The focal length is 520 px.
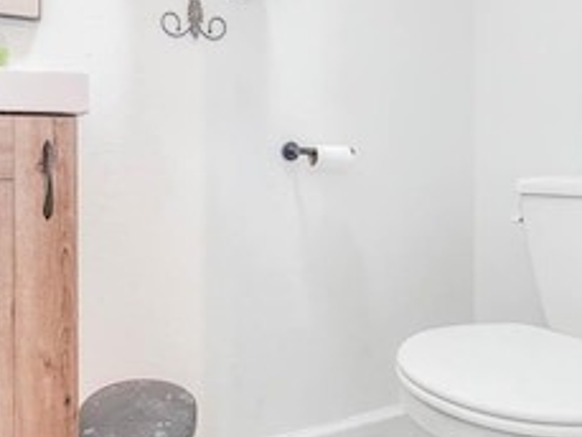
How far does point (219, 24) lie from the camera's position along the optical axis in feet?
4.00

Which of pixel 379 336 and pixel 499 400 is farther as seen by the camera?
pixel 379 336

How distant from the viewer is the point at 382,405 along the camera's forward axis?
1599mm

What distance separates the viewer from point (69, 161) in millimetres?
626

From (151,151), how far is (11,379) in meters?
0.66

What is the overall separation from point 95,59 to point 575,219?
3.55ft

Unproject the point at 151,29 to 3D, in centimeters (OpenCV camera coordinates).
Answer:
(-34, -44, 113)

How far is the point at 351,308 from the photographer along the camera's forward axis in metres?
1.52

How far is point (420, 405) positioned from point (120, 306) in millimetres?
628

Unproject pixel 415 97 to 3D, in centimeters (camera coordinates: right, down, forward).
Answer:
(32, -36, 160)

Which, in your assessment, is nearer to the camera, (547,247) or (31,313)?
(31,313)

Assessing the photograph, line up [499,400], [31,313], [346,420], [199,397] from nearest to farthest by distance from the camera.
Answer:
[31,313]
[499,400]
[199,397]
[346,420]

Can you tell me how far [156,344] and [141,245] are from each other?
0.77 ft

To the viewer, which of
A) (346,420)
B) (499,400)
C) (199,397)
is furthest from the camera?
(346,420)

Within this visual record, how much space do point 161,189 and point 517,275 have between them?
1.05m

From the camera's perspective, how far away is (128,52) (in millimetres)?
1098

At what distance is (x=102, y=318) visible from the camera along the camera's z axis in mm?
1109

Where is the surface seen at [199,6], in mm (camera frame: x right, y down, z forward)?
(-237, -507, 1182)

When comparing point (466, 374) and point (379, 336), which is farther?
point (379, 336)

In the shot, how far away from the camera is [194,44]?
3.89 feet

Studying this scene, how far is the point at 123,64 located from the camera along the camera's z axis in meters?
1.09

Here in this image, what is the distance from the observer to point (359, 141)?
58.6 inches

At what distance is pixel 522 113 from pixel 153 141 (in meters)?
1.06
